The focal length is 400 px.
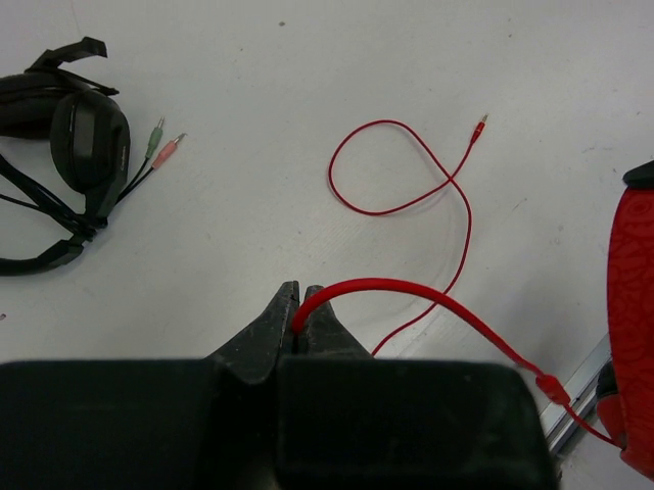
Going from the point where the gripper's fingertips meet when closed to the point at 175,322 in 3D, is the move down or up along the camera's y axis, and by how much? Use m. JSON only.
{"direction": "down", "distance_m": 0.052}

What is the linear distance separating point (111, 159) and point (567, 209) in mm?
461

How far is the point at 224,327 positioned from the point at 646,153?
0.505 m

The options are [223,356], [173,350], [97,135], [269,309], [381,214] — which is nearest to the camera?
[223,356]

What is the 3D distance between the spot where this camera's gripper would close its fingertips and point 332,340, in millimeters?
59

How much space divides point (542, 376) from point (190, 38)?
0.501m

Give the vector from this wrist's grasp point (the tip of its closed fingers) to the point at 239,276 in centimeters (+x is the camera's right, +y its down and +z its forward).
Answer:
(-7.2, 1.0, 23.9)

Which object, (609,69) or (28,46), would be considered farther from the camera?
(609,69)

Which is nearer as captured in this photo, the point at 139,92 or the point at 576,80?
the point at 139,92

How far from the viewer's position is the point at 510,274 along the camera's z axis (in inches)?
16.26

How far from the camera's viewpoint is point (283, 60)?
0.436 m

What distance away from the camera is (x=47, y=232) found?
37.6cm

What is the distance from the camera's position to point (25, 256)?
36.9 centimetres

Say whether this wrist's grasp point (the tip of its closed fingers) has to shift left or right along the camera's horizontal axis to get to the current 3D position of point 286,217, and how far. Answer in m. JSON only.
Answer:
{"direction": "left", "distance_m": 0.027}

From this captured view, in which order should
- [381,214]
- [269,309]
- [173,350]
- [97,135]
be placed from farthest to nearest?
[381,214]
[173,350]
[97,135]
[269,309]

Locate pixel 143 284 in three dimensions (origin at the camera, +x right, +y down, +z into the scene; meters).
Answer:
(-0.166, 0.034, 0.378)

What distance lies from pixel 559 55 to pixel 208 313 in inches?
19.43

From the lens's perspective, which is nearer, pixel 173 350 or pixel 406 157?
pixel 173 350

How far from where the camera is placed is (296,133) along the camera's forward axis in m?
0.421

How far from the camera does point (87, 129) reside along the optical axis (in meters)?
0.331

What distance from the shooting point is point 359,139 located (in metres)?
0.426

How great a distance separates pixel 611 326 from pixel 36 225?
1.489 ft

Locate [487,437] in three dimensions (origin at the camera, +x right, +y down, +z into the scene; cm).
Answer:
(1.3, 1.5, 3.1)

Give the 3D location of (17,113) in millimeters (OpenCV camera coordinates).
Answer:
(-251, -113, 330)

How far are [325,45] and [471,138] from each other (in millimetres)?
192

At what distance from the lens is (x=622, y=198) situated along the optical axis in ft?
0.699

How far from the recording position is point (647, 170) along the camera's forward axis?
20.5cm
